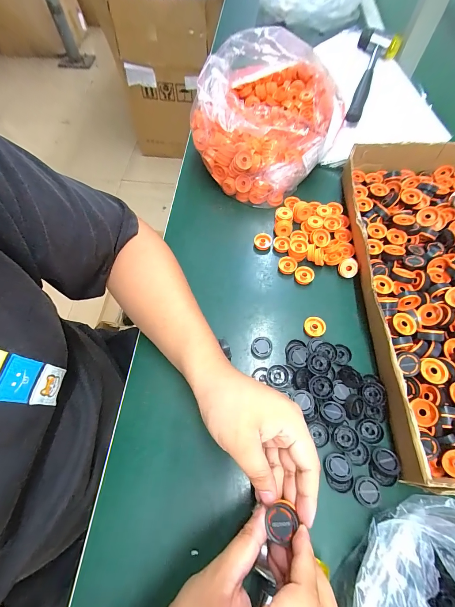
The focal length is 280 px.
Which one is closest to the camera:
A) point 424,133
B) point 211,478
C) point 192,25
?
point 211,478

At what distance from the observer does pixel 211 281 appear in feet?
1.32

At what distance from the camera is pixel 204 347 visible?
264 mm

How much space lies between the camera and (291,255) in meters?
0.39

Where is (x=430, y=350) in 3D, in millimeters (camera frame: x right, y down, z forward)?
(220, 51, 297)

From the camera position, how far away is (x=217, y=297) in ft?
1.27

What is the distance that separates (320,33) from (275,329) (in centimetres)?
81.3

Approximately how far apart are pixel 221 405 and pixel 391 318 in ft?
0.73

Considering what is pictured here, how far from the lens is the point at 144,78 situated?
4.451ft

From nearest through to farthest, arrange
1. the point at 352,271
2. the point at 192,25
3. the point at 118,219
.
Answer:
the point at 118,219 → the point at 352,271 → the point at 192,25

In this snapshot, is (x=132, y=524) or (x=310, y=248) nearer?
(x=132, y=524)

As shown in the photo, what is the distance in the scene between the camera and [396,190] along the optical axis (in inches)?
16.11

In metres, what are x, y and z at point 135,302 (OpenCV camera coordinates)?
(-0.101, -0.001, 0.304)

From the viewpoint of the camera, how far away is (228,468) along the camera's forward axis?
284mm

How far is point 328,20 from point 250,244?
0.67 metres

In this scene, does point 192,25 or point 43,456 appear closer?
point 43,456

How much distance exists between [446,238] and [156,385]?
0.42m

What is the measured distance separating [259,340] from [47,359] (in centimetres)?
22.4

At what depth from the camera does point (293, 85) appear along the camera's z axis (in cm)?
47.0

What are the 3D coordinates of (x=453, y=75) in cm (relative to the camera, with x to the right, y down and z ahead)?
(48.2, -48.8, 58.8)

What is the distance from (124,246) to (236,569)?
30.9cm

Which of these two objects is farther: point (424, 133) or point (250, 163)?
point (424, 133)

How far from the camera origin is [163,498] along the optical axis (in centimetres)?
27.5
